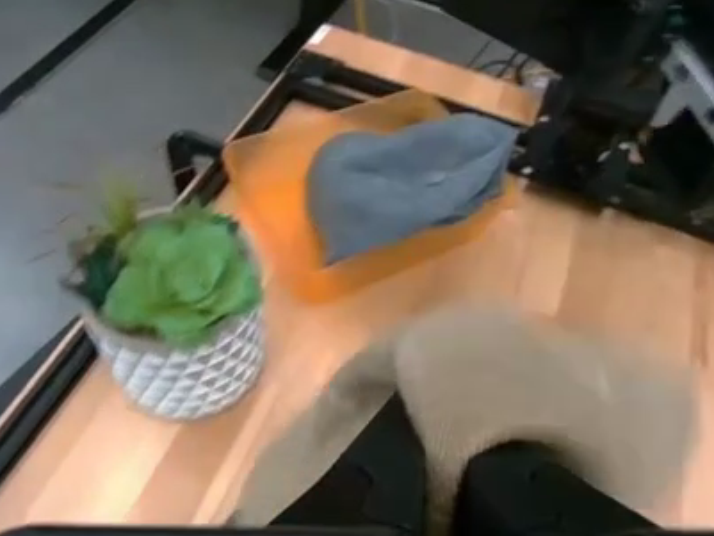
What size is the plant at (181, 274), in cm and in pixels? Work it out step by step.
True size ≈ 12.6 cm
Edges: (77, 242), (259, 298)
Size in pixels = √((259 - 77)² + (298 - 242)²) = 190 px
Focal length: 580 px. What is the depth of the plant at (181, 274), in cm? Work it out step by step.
Depth = focal length · true size / size in pixels = 580 · 12.6 / 190 = 38.5 cm
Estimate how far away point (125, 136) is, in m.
1.871
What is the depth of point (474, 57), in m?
2.302
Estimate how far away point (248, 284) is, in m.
0.405
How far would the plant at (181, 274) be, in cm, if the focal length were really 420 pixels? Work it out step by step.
Depth = focal length · true size / size in pixels = 420 · 12.6 / 190 = 27.9 cm
